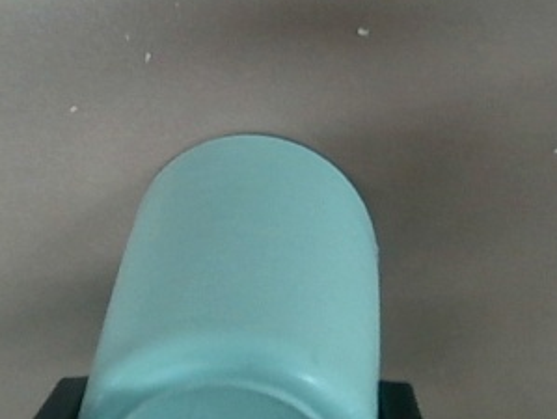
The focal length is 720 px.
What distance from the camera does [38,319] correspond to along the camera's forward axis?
0.709 feet

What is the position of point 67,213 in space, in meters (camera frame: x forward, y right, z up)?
(0.203, -0.059, -0.001)

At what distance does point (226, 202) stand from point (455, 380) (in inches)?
3.92

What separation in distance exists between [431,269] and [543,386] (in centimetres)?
5.4

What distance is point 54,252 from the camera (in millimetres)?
208

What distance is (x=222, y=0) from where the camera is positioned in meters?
0.179

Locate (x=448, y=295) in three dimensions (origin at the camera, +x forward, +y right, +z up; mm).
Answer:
(209, 49, -24)

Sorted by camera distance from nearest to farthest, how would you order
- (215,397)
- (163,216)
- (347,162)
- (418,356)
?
(215,397)
(163,216)
(347,162)
(418,356)

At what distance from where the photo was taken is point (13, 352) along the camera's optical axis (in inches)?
8.71

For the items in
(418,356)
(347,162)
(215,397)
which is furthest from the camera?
(418,356)

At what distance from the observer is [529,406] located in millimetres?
223

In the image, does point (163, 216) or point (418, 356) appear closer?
point (163, 216)

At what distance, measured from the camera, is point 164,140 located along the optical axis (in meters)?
0.194

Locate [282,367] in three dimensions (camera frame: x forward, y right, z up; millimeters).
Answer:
(126, 1, -27)

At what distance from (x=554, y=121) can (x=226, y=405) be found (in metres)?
0.118

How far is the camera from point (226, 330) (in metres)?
0.128

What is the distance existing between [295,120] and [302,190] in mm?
23

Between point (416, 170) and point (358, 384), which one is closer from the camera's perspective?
point (358, 384)

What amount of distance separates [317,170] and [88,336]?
0.087 metres

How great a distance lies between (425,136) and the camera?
7.53 inches

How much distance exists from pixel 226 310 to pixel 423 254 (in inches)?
3.45

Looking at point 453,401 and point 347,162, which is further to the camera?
point 453,401

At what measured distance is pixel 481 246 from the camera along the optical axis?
8.00 inches
